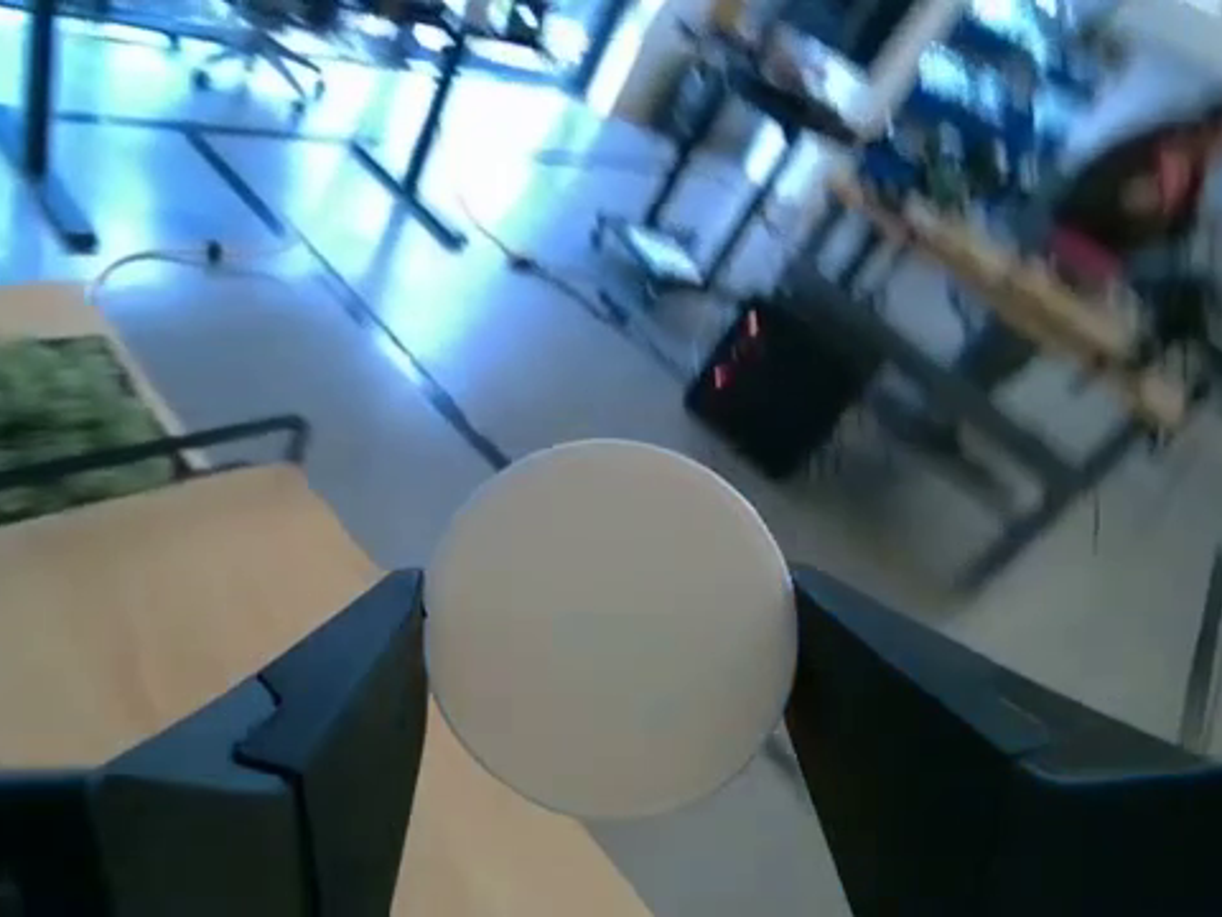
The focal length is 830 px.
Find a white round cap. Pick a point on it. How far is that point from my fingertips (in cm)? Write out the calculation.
Where the fingertips would meet: at (608, 600), depth ≈ 10.9 cm
White round cap: at (609, 599), depth ≈ 9.6 cm
Forward = object depth − fingertip depth = 9.6 − 10.9 = -1.3 cm
Right of the fingertips ≈ -0.1 cm
Down from the fingertips ≈ -0.2 cm
Total distance = √(forward² + right² + down²) = √((-1.3)² + (-0.1)² + (-0.2)²) = 1.3 cm
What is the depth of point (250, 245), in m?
2.567
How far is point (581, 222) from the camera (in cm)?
381.0
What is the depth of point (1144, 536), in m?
3.494
